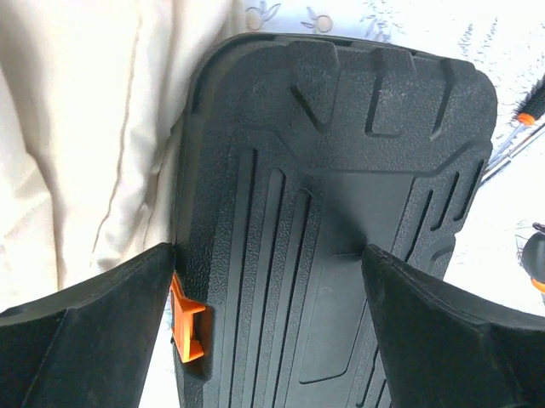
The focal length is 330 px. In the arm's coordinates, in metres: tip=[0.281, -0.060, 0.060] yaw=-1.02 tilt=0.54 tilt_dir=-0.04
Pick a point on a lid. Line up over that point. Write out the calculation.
Lid: at (269, 255)
Spot straight below the gripper: (266, 249)
Gap right in the image ≈ -0.003 m
Gap up in the image ≈ 0.008 m
Image right, in the arm's axes = (cos(yaw), sin(yaw)) = (cos(-1.02), sin(-1.02)) = (0.523, -0.852)
Image up, in the arm's axes = (-sin(yaw), cos(yaw)) = (0.852, 0.523)
Move = gap right * image right + gap up * image up = -0.003 * (0.523, -0.852) + 0.008 * (0.852, 0.523) = (0.005, 0.007) m
New position = tip + move = (0.281, -0.060) + (0.005, 0.007) = (0.286, -0.053) m
Length of the move = sqrt(0.005^2 + 0.007^2) = 0.009 m
Lined up already (within 0.02 m)? 0.009 < 0.02, so yes
